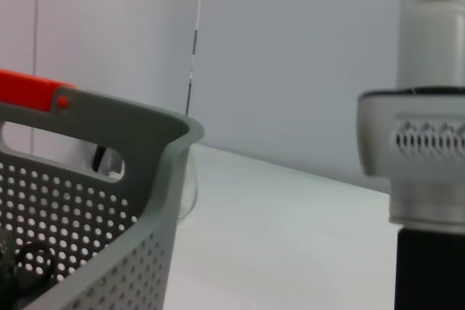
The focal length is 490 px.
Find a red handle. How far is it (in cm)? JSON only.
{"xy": [22, 89], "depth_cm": 37.6}
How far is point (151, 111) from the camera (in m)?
0.34
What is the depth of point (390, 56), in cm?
80.3
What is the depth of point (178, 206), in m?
0.32
